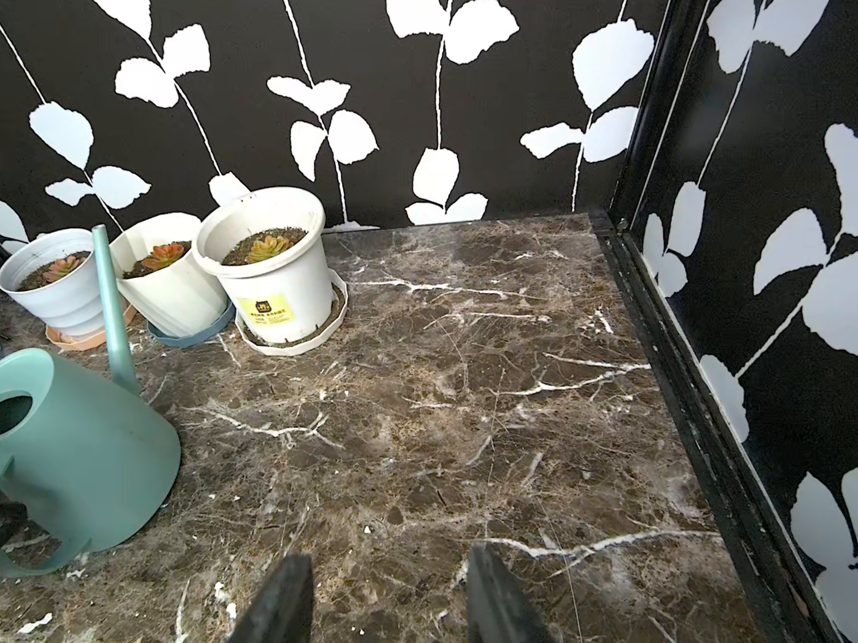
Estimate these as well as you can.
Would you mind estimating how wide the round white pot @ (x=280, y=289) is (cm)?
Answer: 13.9
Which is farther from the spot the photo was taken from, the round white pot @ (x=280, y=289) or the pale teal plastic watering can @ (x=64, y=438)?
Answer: round white pot
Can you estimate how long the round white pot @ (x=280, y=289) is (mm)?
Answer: 198
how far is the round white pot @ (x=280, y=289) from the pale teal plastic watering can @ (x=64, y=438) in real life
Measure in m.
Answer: 0.251
